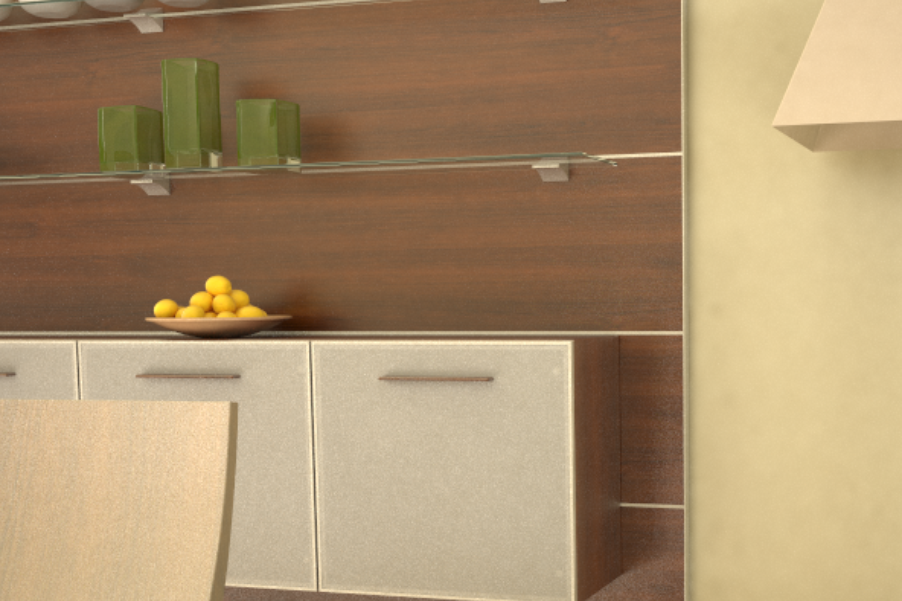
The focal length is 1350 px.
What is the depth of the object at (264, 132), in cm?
321.3
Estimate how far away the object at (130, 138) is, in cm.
330.9
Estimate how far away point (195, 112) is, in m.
3.193
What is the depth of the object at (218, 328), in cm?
324.8
